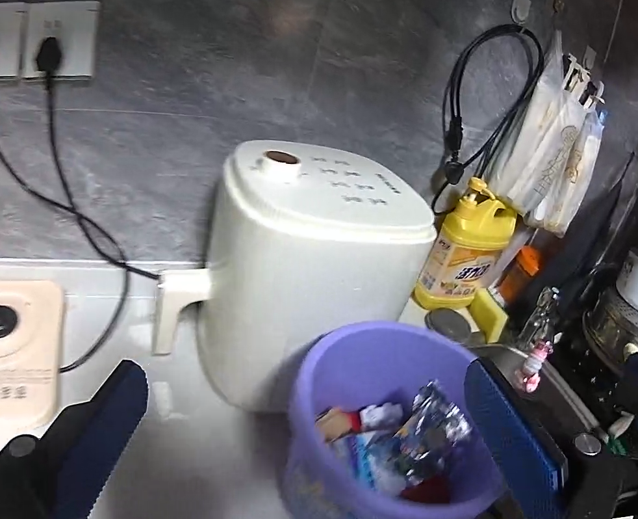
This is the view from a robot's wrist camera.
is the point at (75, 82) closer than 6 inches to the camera no
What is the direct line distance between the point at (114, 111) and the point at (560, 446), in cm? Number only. 47.7
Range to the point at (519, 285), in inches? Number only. 29.2
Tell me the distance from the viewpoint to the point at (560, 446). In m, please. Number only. 0.071
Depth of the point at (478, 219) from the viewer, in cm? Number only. 60.3
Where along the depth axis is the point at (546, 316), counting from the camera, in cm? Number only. 59.6
